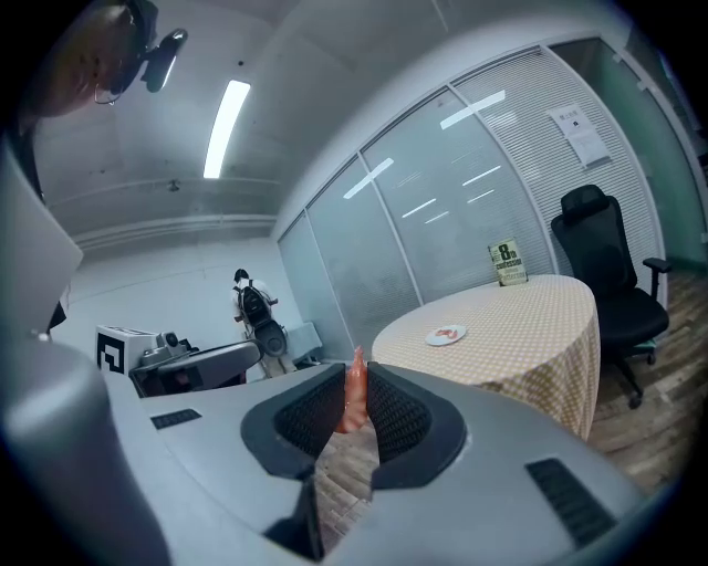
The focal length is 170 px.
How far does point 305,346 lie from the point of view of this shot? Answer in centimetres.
242 cm.
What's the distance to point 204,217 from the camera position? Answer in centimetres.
190 cm.
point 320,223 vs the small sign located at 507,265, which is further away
Point 320,223.
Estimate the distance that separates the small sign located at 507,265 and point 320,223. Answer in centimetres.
198 cm.
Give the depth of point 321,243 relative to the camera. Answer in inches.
84 in.
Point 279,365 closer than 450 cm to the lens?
Yes.
